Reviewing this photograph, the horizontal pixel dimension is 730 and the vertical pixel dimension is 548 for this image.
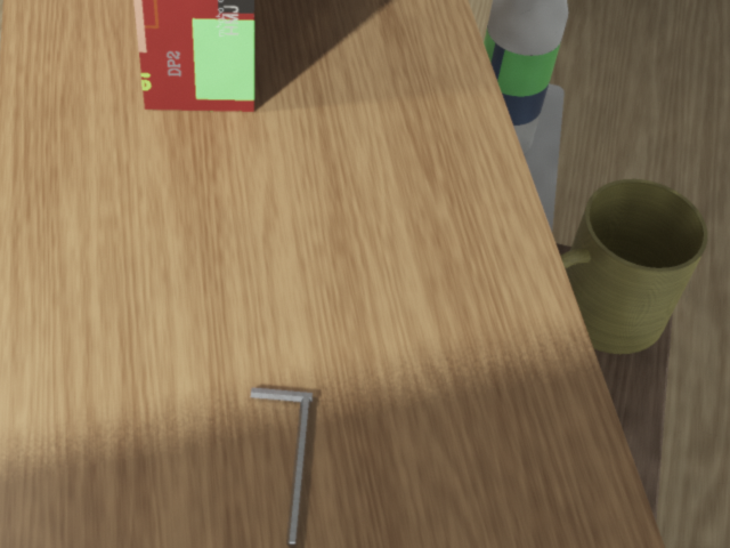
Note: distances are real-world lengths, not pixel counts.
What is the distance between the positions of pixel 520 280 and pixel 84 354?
0.645 feet

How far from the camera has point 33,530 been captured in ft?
1.31

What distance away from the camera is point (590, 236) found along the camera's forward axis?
75.8 centimetres

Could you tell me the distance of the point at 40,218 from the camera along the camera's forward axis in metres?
0.49

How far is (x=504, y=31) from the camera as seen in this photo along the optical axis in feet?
2.75

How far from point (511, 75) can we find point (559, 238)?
1039mm

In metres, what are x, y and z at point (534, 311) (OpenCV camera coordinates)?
(0.076, 0.017, 0.485)

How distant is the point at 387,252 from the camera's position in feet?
1.64

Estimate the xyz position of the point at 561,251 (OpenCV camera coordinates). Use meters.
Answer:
(0.159, -0.018, 0.876)

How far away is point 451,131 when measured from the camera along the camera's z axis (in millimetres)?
554

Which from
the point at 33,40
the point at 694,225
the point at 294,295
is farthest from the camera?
the point at 694,225

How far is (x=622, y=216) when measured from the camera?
2.694 feet

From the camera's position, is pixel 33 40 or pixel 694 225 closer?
pixel 33 40

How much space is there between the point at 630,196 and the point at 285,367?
429mm

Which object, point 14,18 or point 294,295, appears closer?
point 294,295

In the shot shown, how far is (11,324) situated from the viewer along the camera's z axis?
457 millimetres

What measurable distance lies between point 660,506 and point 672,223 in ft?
2.86

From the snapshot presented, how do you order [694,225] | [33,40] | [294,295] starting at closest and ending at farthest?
[294,295]
[33,40]
[694,225]

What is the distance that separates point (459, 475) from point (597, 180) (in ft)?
5.28

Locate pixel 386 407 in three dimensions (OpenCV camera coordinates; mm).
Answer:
(9, 55, 447)

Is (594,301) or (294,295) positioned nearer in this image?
(294,295)

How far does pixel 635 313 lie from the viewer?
77.7 cm

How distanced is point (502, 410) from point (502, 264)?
0.260 ft
